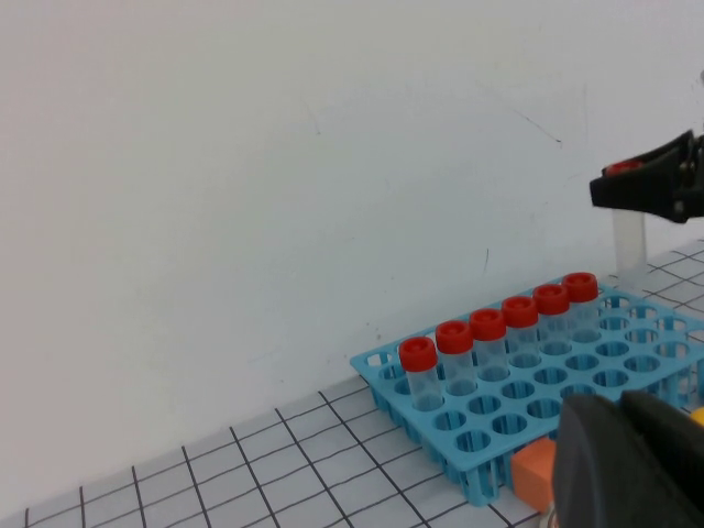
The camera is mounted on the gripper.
Operator: Would you say point [598, 75] or point [222, 440] is farther from the camera?
Robot: point [598, 75]
Operator: Find the real distance, not the image one, between point [598, 75] and point [73, 252]. In centimetres, please. Roughly is fine.
Robot: 58
Operator: how far away is point [569, 411] from point [222, 440]
In centimetres, please. Roughly is fine.
Robot: 59
Operator: closest to cam between point [653, 407] and point [541, 130]?
Robot: point [653, 407]
Operator: Do you think point [73, 252] or point [362, 162] is closer to the camera?
Robot: point [73, 252]
